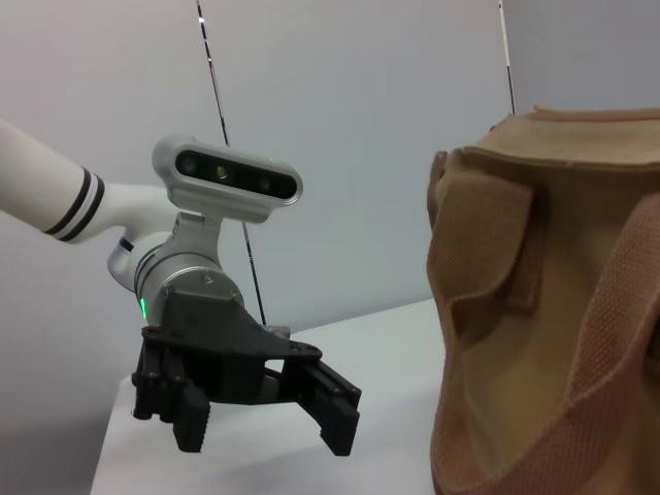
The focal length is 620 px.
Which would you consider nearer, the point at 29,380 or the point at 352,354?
the point at 352,354

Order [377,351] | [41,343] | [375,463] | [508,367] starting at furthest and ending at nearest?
[41,343] > [377,351] > [375,463] > [508,367]

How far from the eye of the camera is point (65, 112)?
0.758 meters

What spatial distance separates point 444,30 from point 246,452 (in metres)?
0.613

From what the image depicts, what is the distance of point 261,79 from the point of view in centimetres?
80.2

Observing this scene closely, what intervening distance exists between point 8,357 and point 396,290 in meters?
0.499

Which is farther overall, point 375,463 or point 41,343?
point 41,343

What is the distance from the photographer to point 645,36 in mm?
616

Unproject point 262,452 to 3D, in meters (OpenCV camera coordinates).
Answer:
(-0.058, 0.157, 0.487)

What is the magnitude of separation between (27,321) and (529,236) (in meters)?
0.699

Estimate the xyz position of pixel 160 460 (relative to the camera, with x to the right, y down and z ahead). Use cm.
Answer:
(-14.1, 16.9, 50.3)

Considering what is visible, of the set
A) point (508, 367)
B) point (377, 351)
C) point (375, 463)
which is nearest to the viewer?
point (508, 367)

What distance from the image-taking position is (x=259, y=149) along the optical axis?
31.93 inches

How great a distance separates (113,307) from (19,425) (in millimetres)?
184

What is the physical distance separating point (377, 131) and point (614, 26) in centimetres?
30.7

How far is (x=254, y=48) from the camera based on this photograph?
0.795m

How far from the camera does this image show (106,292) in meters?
0.783

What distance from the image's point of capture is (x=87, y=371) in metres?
0.790

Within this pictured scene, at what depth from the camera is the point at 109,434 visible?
22.83 inches

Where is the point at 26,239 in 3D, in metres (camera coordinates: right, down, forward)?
(-0.372, -0.012, 0.756)

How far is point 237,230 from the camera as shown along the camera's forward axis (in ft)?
2.689

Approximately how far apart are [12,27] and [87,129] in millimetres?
139

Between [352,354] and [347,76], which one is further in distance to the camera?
[347,76]
